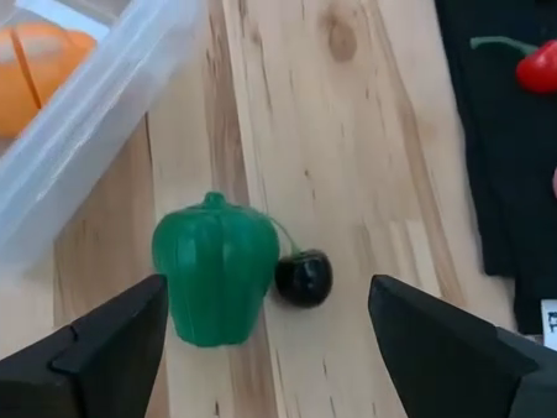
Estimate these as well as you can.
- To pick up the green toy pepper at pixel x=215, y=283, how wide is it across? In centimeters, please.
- 4.6 centimeters
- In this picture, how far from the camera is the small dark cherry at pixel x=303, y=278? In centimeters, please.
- 16.7 centimeters
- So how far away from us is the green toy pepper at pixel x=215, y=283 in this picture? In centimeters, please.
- 14.1 centimeters
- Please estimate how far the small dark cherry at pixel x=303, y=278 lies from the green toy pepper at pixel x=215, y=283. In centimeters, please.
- 4.3 centimeters
